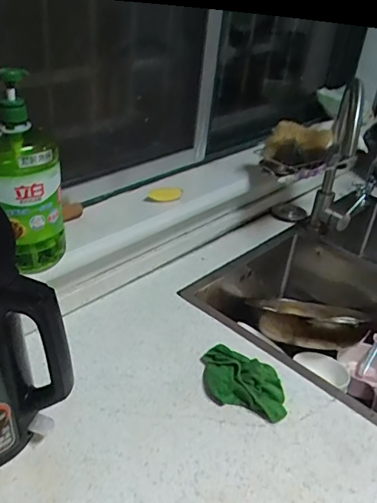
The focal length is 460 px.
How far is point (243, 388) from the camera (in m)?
0.654
